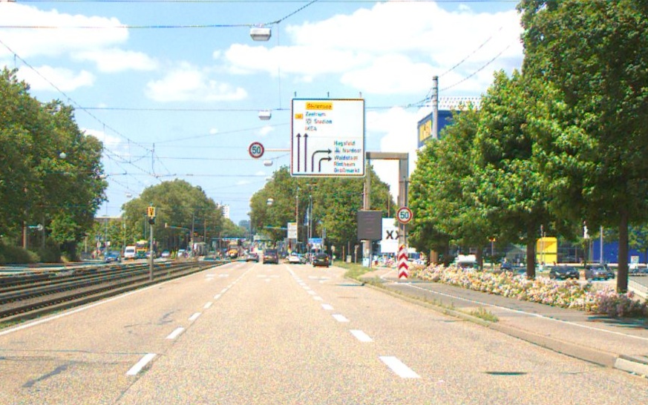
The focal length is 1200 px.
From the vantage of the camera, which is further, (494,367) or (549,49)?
(549,49)

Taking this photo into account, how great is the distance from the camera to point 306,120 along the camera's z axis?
56038 millimetres

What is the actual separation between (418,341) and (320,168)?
37.1 meters

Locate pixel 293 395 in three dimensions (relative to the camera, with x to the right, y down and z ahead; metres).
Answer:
(-0.30, 1.81, 11.72)

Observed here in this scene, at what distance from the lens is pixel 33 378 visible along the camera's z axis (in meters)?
13.1

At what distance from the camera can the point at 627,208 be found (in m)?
32.8

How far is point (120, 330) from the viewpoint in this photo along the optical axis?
20.4m

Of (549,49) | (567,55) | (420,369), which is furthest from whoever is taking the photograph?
(549,49)

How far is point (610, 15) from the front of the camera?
21422mm

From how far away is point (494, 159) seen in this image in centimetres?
4360

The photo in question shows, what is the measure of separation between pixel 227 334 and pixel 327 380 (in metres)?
6.68

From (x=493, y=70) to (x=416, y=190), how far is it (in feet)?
71.4

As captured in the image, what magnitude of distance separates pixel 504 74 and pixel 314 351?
28.5 metres

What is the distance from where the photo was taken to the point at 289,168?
2189 inches

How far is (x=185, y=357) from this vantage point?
15.6m

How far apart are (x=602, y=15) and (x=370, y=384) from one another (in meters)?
10.6

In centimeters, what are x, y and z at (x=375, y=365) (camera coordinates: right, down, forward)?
(65, 196, 1506)

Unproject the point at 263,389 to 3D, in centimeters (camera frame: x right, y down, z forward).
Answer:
(-62, 182, 1214)

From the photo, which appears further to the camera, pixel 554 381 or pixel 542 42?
pixel 542 42

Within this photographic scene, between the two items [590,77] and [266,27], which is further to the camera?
[266,27]

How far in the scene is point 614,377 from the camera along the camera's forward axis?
14.0 meters

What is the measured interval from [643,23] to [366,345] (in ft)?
26.6

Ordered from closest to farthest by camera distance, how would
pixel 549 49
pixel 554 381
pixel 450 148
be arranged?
pixel 554 381 < pixel 549 49 < pixel 450 148
